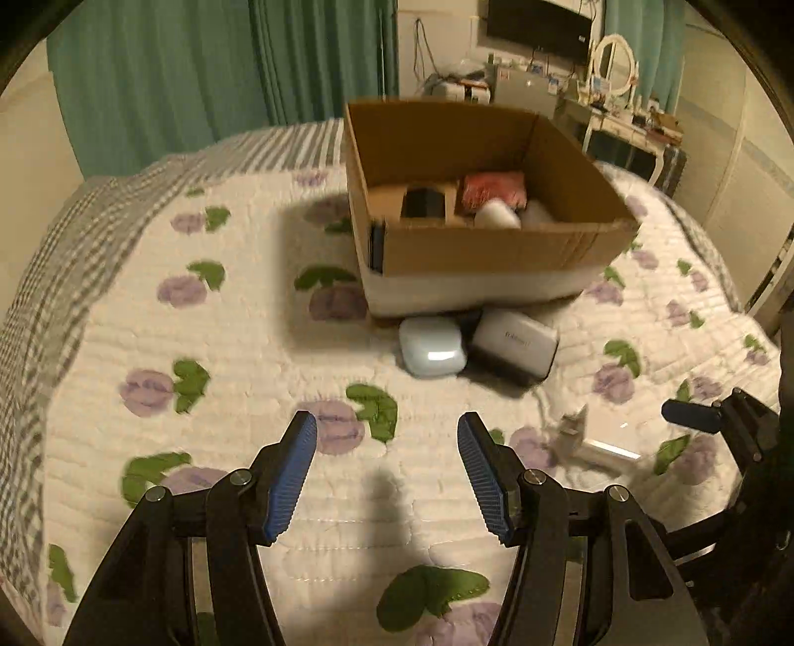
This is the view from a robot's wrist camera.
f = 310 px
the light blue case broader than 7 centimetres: No.
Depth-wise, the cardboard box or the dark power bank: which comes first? The cardboard box.
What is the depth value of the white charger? 16.1 centimetres.
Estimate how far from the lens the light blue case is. 21.1 centimetres.
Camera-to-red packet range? 28.0 centimetres.
